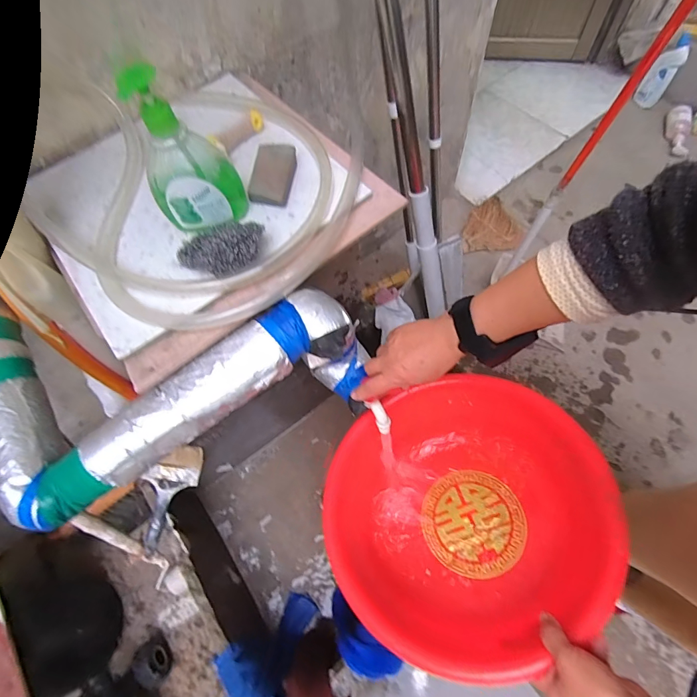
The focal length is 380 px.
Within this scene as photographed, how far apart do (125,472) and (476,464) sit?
511mm

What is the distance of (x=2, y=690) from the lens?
62.2cm

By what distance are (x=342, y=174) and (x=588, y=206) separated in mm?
1243

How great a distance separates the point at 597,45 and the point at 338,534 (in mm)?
2092

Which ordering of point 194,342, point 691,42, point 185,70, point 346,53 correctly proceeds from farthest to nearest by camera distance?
point 691,42, point 346,53, point 185,70, point 194,342

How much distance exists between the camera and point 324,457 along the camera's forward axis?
0.845 m

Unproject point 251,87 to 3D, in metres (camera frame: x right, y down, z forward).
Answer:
(-0.154, -0.414, 0.600)

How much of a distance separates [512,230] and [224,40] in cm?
99.6

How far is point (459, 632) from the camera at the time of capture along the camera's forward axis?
1.622 feet

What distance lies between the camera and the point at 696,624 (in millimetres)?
603

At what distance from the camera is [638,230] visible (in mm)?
274

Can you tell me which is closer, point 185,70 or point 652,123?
point 185,70

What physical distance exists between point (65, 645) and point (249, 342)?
847 millimetres

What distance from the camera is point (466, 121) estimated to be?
1.089 m

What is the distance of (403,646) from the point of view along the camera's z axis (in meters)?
0.424

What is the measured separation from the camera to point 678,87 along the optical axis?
1.402 m

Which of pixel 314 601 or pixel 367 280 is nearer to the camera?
pixel 314 601

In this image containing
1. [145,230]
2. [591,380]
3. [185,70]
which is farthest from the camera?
[591,380]

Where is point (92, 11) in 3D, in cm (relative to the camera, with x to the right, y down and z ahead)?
(-31.3, -41.2, 46.4)

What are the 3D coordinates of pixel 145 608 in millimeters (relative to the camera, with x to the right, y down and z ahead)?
(-510, 652, 950)

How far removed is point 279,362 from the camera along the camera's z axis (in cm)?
42.6

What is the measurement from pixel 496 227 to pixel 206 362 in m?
1.132

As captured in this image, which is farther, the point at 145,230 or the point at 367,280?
the point at 367,280
